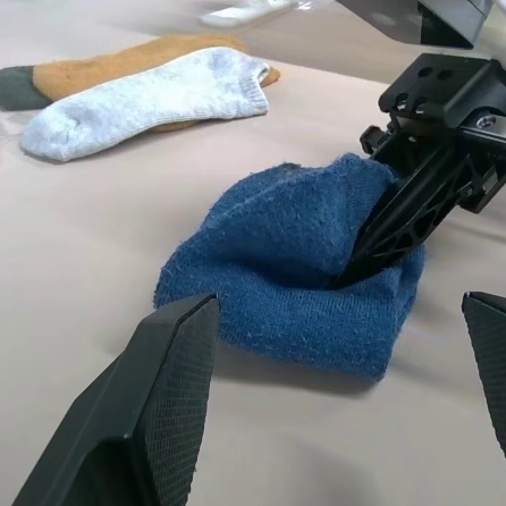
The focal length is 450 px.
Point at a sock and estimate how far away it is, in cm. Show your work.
Position in the image: (208, 84)
Edge pixels: (24, 131), (267, 73)
Apparent size = √((267 - 24)² + (131 - 73)²) = 250 px
Actual size ≈ 17.4 cm
Distance from the camera = focal length × actual size / apparent size = 450 × 17.4 / 250 = 31.3 cm
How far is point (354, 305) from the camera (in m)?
0.150
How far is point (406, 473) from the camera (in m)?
0.126
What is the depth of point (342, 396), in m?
0.144
